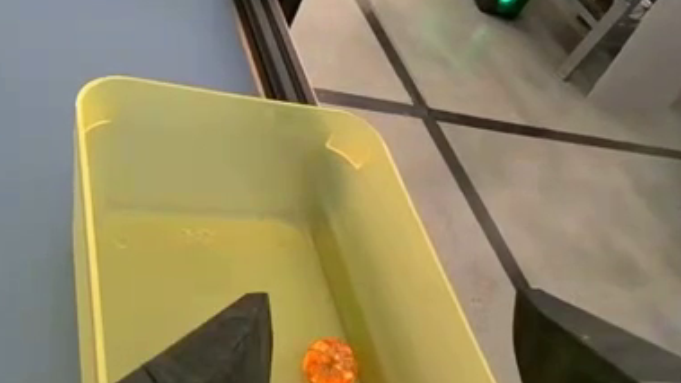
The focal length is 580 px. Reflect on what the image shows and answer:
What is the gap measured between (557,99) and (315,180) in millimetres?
2790

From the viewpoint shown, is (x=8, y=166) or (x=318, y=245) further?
(x=318, y=245)

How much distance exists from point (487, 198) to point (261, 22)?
1.687 metres

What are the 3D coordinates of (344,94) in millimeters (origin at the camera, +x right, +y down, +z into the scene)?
(12, -330, 2035)

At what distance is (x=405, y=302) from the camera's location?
237mm

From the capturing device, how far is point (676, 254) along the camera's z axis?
2.316 meters

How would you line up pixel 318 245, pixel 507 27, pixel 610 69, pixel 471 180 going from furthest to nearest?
pixel 507 27 → pixel 610 69 → pixel 471 180 → pixel 318 245

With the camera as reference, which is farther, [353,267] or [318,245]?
[318,245]

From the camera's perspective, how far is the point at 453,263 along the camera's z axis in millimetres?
1672

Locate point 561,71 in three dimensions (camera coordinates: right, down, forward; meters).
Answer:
(1.150, -0.623, 3.096)

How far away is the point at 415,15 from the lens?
276.1cm

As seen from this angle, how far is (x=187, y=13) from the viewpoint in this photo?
38.2cm

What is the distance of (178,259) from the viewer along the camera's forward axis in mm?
254

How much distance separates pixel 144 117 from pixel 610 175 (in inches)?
103.53

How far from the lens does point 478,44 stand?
9.417 feet

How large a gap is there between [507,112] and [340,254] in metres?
2.361

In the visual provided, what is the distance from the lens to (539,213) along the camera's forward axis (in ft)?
6.789

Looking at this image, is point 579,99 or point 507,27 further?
point 507,27

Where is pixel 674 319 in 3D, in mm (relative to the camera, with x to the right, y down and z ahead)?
(1150, 440, 1995)

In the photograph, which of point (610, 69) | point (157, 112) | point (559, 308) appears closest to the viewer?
point (559, 308)

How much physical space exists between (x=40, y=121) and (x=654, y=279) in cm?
227.5

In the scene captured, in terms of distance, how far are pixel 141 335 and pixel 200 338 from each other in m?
0.155

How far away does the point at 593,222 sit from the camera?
2.201 meters
